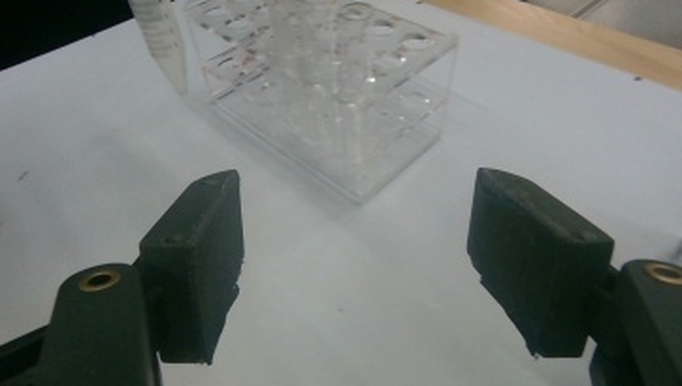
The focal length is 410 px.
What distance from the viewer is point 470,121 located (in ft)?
0.945

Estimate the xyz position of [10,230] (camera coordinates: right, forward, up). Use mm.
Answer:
(-198, 236, -23)

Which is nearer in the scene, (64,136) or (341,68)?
(341,68)

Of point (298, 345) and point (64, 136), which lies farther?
point (64, 136)

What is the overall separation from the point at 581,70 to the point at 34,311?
393mm

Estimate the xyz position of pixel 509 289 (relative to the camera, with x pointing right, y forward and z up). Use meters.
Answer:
(0.036, 0.088, -0.021)

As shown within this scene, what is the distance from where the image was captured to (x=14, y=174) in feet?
0.879

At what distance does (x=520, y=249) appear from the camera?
84mm

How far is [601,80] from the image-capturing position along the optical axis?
1.022ft

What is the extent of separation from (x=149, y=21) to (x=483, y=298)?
196 mm

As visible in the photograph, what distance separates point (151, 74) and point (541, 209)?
1.129 ft

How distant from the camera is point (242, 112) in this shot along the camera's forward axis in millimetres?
302

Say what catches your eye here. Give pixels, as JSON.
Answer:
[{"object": "clear rack", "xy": [324, 81]}]

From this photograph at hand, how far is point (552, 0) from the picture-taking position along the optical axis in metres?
1.851

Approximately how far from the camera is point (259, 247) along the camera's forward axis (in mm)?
224

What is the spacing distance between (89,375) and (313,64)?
190 mm

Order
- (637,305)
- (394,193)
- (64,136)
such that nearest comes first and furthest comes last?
(637,305)
(394,193)
(64,136)

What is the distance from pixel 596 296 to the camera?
7.5 centimetres
